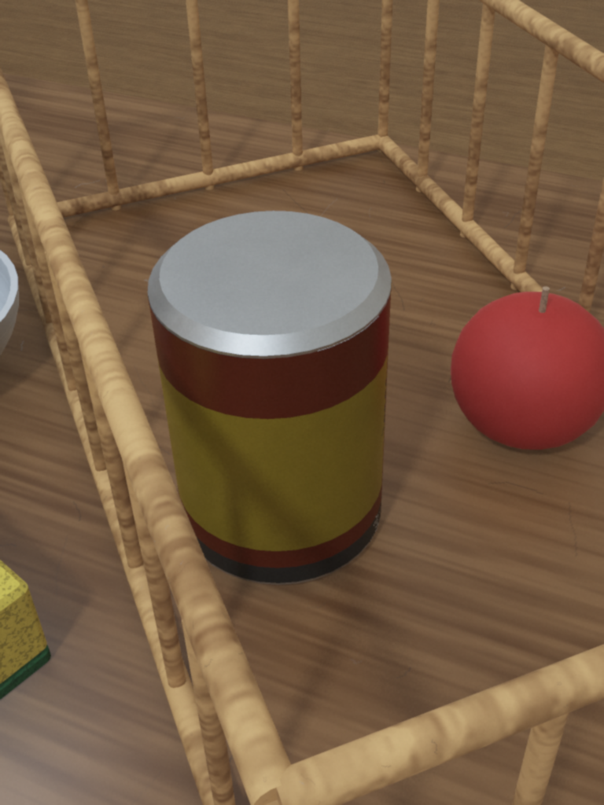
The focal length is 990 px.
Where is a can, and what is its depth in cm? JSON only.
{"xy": [275, 390], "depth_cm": 28.1}
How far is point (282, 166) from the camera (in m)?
0.557
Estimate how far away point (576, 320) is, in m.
0.363
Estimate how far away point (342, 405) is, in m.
0.294
